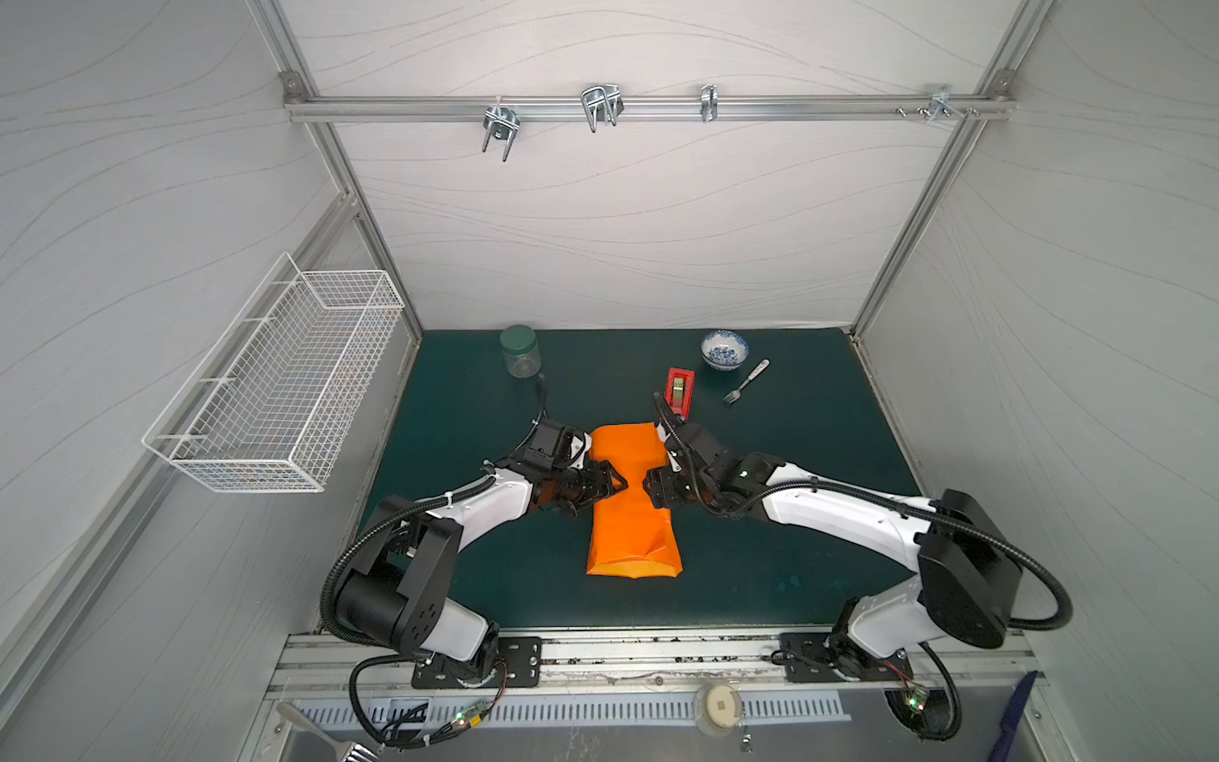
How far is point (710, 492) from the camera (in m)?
0.64
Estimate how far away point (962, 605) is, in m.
0.44
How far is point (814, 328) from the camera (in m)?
1.26
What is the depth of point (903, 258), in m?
1.08
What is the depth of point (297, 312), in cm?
76.7
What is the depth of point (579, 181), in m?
0.96
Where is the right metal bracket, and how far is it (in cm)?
(943, 101), 78.6 cm
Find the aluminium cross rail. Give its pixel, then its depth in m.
(915, 106), 0.819 m
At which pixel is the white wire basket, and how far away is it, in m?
(273, 403), 0.700 m
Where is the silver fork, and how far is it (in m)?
(734, 396), 1.115 m
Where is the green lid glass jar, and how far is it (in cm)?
(519, 345), 107.4 cm
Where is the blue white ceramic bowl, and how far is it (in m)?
(724, 350), 1.182 m
